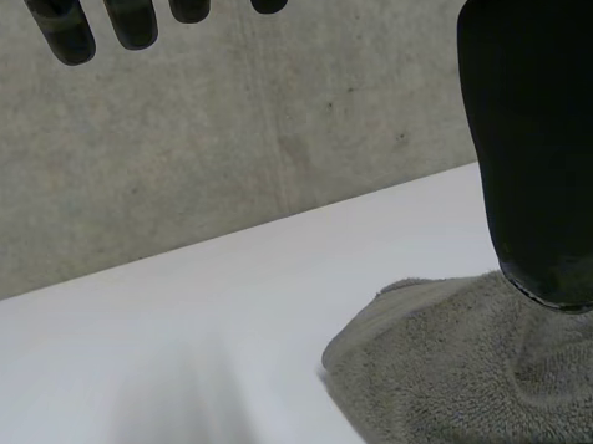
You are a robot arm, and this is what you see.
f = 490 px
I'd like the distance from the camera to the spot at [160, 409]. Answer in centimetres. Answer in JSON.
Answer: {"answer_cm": 40.7}
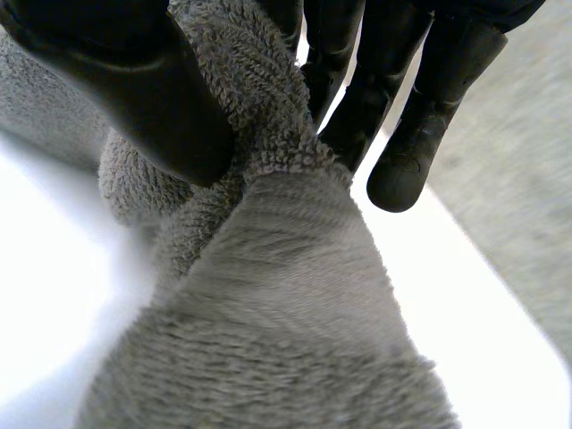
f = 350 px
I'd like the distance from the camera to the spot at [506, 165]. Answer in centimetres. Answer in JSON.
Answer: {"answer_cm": 63.8}
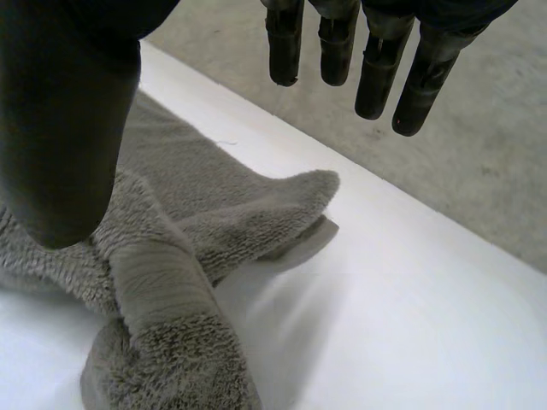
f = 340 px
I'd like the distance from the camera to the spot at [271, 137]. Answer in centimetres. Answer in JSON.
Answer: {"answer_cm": 62.2}
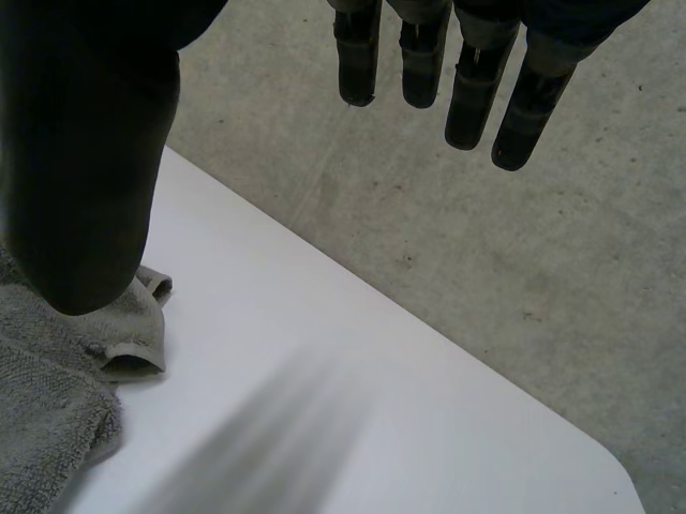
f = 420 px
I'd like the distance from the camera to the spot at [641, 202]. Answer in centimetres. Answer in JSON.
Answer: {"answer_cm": 57.1}
